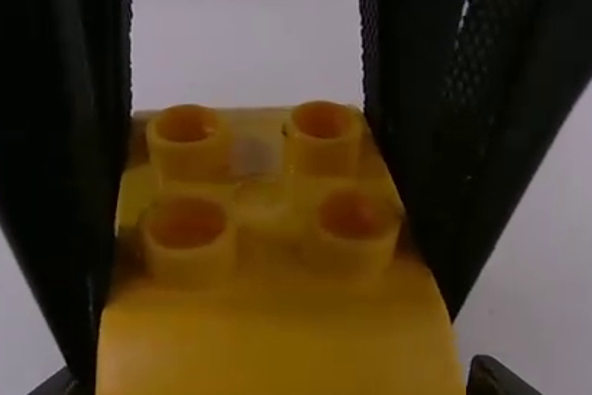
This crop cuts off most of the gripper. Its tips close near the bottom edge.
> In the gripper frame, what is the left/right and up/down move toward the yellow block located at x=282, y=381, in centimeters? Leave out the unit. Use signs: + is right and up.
(-0.1, +3.4)
